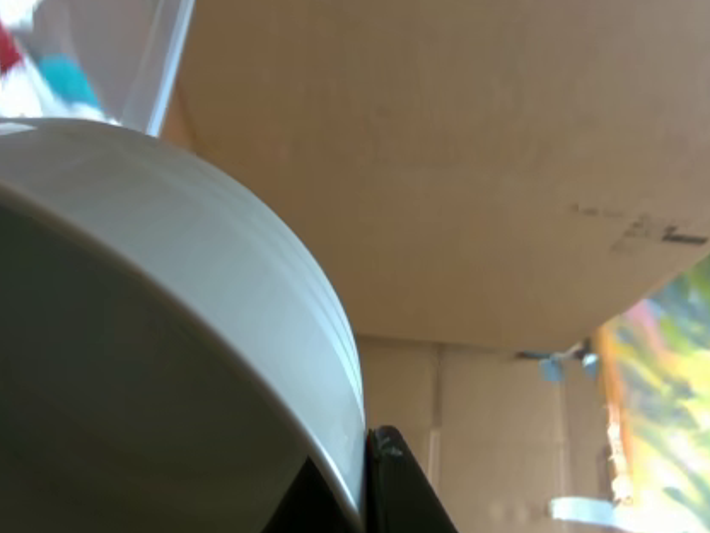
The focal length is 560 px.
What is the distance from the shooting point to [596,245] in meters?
0.807

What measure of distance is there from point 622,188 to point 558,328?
0.431 meters

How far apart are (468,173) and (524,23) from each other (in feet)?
0.743

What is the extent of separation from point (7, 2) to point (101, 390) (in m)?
0.236

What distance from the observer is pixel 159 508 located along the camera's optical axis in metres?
0.135

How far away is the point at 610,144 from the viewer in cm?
62.6

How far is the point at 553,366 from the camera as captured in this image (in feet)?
3.692

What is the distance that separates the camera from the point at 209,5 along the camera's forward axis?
53.8 cm

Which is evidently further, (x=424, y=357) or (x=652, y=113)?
(x=424, y=357)

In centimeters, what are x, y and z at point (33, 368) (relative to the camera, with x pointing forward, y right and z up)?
(12.9, -7.4, -2.3)

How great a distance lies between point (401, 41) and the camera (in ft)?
1.811

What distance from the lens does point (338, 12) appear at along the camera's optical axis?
53.0cm

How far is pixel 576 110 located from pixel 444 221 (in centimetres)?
26.5

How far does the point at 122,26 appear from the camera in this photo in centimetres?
31.0

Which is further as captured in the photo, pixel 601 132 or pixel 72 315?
pixel 601 132

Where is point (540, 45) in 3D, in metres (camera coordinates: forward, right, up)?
(0.533, 0.181, 0.216)

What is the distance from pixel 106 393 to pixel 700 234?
819 millimetres

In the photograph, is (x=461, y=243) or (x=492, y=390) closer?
(x=461, y=243)

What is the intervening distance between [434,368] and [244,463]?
3.335 feet

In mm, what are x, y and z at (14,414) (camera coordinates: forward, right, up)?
(132, -81, -35)

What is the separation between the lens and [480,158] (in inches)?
26.89

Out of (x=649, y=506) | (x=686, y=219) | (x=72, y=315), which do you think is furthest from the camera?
(x=649, y=506)

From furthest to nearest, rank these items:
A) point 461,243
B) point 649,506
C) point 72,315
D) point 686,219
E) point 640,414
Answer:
point 640,414, point 649,506, point 461,243, point 686,219, point 72,315
